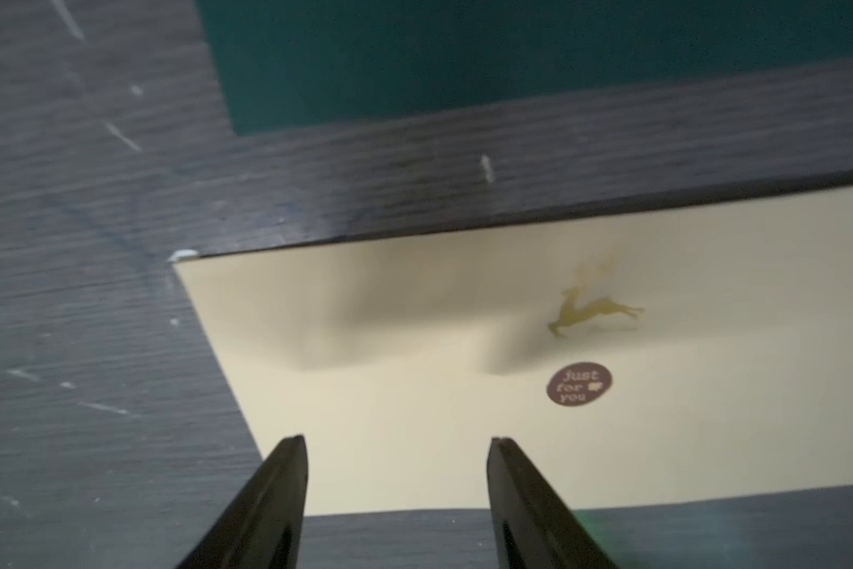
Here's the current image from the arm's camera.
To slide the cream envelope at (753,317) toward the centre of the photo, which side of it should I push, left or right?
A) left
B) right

B

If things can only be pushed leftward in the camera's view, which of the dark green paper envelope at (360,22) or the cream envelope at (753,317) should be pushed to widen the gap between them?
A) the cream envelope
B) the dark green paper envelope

B

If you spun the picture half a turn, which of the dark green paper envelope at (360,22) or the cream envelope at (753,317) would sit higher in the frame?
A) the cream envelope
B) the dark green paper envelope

A

